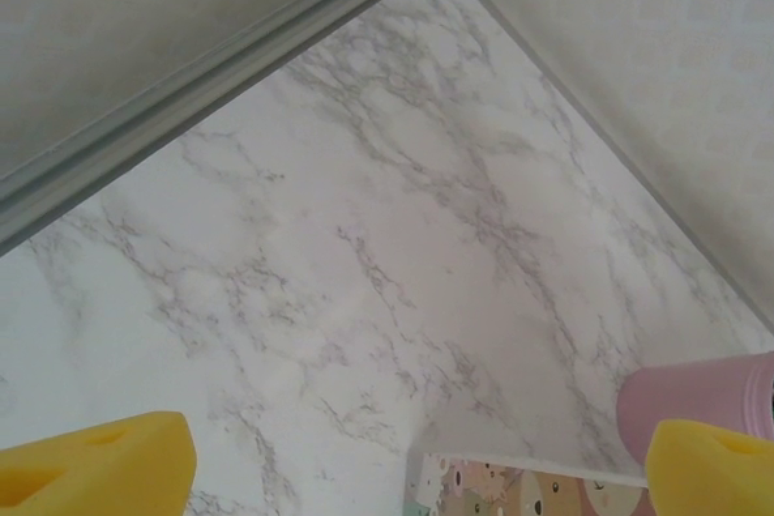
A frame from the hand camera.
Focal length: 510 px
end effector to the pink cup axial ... 25.8 cm.
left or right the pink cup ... Right.
